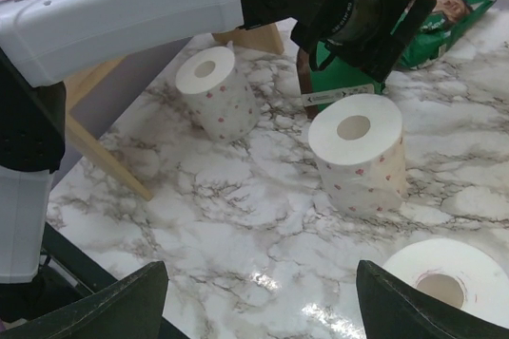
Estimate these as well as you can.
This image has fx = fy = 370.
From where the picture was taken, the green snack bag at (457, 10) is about 57.8 cm away.
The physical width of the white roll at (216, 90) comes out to 10.0 cm.
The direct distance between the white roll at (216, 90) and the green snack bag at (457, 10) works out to 39.7 cm.
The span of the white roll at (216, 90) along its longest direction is 15.2 cm.
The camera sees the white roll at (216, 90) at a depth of 56.5 cm.
